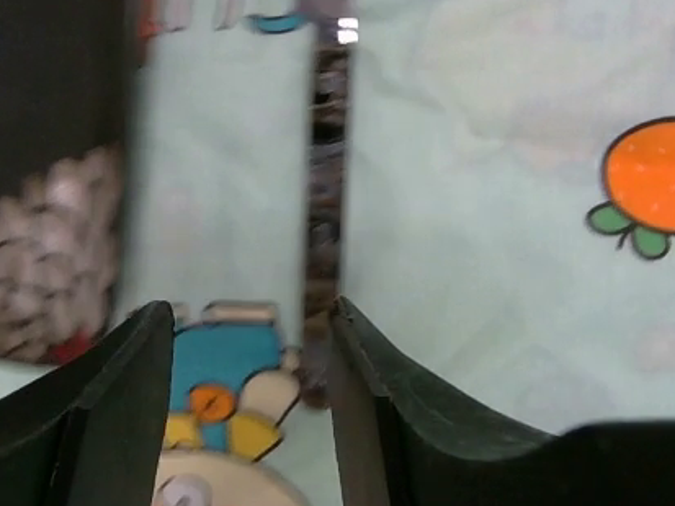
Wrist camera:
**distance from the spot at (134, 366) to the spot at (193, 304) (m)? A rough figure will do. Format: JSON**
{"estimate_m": 0.12}

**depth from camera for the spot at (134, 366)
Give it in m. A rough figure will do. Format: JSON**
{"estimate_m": 0.10}

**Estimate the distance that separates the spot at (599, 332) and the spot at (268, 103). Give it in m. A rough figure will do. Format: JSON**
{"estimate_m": 0.12}

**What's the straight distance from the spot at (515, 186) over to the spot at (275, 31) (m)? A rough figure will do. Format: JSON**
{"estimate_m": 0.09}

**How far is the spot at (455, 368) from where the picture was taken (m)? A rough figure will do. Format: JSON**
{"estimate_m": 0.20}

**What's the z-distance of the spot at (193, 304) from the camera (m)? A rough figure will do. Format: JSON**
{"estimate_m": 0.22}

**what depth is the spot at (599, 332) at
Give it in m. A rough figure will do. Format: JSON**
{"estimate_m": 0.20}

